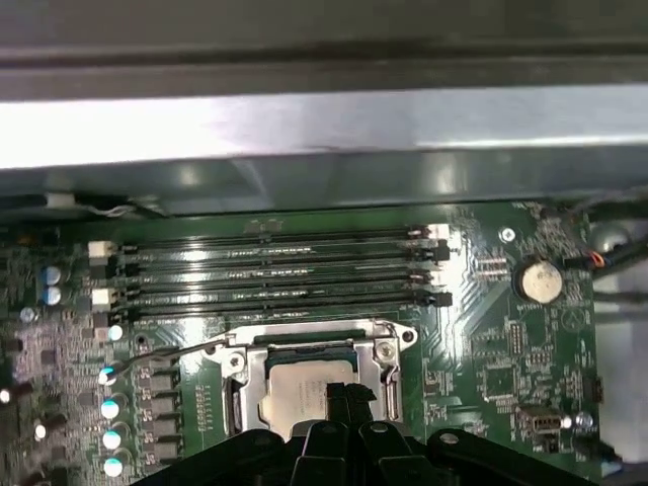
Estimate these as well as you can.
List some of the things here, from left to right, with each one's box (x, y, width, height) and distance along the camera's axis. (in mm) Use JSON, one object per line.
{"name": "green motherboard", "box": [0, 201, 600, 285], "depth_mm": 197}
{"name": "cylindrical capacitor", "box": [19, 307, 19, 17], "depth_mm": 183}
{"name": "cylindrical capacitor", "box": [34, 413, 34, 27], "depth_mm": 174}
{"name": "cylindrical capacitor", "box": [43, 265, 25, 22], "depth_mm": 177}
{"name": "cylindrical capacitor", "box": [43, 286, 27, 20], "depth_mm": 177}
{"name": "cylindrical capacitor", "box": [98, 362, 22, 24], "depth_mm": 176}
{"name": "cylindrical capacitor", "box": [100, 393, 28, 27], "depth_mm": 178}
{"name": "cylindrical capacitor", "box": [102, 422, 29, 29], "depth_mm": 178}
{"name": "black cable", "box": [102, 340, 123, 42], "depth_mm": 180}
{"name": "cylindrical capacitor", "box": [103, 449, 29, 29], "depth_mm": 178}
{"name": "cylindrical capacitor", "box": [107, 324, 17, 17], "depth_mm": 179}
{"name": "metal CPU socket bracket", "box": [202, 319, 216, 119], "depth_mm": 186}
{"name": "cylindrical capacitor", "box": [513, 259, 51, 45], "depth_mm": 192}
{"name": "cylindrical capacitor", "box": [575, 411, 19, 17], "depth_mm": 197}
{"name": "black cable", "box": [592, 292, 56, 13], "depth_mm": 217}
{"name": "black cable", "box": [593, 235, 55, 43], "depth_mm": 209}

